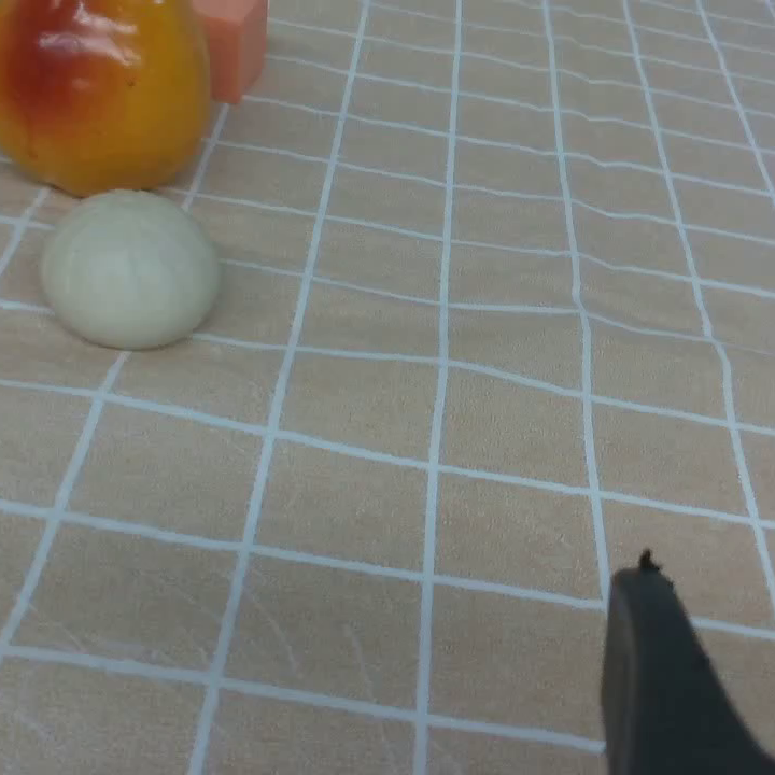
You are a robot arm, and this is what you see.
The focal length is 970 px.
Query: Determine whether the bun is narrower than 3 centimeters.
Result: No.
Query: How far does the bun lie from the point of view of this shot? No need to be exact. Answer in a sentence.
Result: Its depth is about 28 centimeters.
